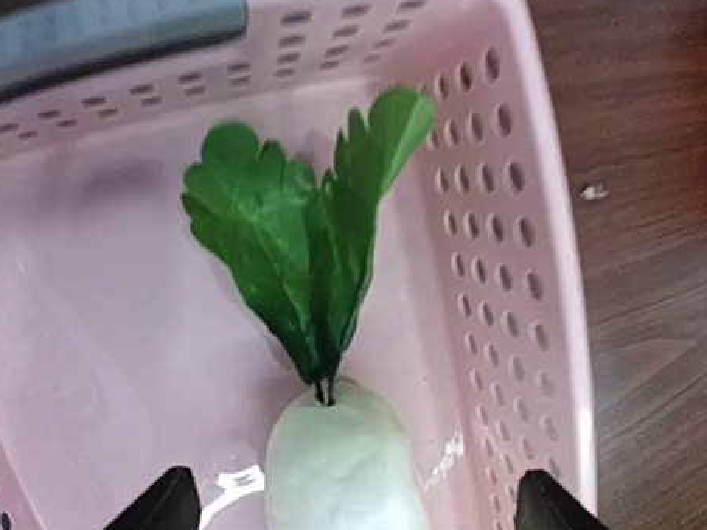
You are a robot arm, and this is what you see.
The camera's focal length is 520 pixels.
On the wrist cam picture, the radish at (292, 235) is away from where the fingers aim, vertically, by 2.0 centimetres up.
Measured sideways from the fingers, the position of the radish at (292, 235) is 2.0 centimetres to the left.
